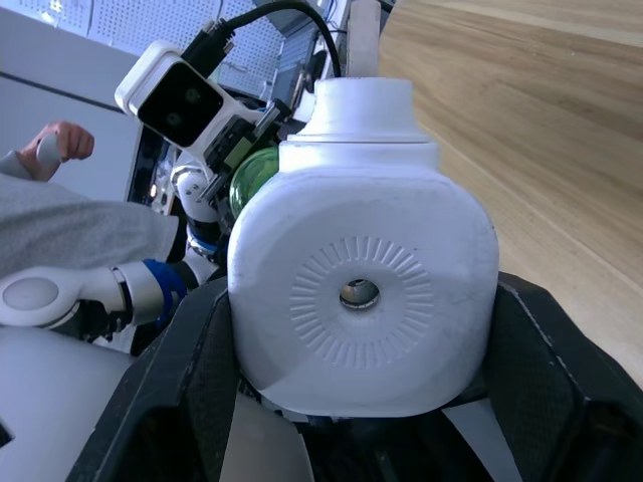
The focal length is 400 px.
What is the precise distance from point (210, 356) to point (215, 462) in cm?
2.0

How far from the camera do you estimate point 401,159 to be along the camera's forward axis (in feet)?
0.261

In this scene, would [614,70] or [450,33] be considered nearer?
[614,70]

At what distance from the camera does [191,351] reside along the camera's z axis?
0.211 ft

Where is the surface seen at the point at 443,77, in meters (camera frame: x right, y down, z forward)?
(0.150, -0.201, 0.489)

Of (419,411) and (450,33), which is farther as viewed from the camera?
(450,33)

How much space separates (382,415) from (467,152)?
1.276ft

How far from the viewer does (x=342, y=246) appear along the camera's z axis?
78 mm

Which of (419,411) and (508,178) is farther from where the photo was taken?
(508,178)

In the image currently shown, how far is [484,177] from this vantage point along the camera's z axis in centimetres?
39.6

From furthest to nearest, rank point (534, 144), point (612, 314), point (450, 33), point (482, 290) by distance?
point (450, 33), point (534, 144), point (612, 314), point (482, 290)

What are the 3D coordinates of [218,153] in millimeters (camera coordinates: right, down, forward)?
(-67, -54, 250)

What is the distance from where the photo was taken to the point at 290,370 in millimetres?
86

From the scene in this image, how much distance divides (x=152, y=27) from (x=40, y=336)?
4.468 ft

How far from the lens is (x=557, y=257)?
1.025ft

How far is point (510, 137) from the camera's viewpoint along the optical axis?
377 mm

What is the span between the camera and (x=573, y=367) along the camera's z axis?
0.061 m

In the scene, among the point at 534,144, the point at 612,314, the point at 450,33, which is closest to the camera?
the point at 612,314

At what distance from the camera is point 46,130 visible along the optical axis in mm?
891

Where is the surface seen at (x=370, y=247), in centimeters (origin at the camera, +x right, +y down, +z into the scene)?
(0.9, 0.2, 7.8)

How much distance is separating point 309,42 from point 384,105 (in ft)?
3.689

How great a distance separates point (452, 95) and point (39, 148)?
88.0 cm

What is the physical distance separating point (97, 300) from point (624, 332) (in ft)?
1.389
